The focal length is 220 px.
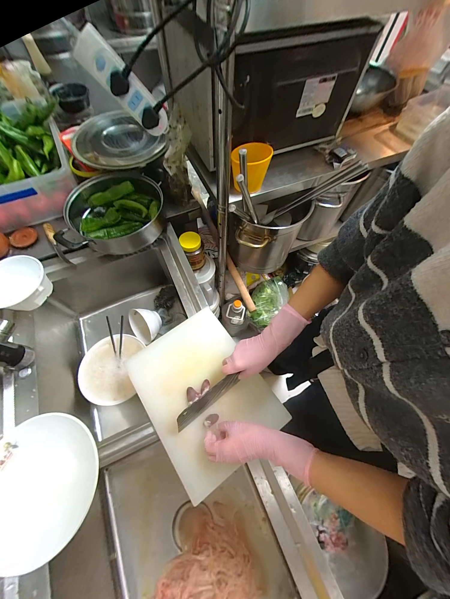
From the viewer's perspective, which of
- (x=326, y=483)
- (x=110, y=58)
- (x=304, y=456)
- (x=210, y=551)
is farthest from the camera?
(x=210, y=551)

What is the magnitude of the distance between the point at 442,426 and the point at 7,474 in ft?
2.352

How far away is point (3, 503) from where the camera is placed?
1.351ft

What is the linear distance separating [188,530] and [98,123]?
1418mm

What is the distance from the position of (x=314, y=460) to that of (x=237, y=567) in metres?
0.537

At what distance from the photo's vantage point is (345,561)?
754 mm

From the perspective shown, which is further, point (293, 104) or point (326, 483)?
point (293, 104)

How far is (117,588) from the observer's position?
563 millimetres

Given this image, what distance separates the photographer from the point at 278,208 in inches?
34.30

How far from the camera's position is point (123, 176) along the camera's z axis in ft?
2.542

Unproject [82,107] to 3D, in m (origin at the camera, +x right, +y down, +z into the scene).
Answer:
(-0.758, -1.023, 1.156)

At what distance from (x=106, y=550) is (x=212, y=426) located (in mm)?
515

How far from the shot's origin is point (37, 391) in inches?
21.85

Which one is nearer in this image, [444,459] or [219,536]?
[444,459]

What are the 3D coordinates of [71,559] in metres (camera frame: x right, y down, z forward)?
(-0.377, 0.642, 0.535)

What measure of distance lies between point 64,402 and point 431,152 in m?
0.898

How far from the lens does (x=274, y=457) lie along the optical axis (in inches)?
14.64

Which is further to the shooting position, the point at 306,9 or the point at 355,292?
the point at 306,9

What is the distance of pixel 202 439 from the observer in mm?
487

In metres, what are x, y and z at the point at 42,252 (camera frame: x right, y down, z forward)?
(-0.610, -0.159, 0.726)

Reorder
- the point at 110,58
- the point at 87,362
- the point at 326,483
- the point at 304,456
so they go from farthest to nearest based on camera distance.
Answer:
the point at 87,362 > the point at 110,58 > the point at 304,456 > the point at 326,483

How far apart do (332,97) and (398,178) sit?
2.194 feet

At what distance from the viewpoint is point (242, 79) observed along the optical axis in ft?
1.719
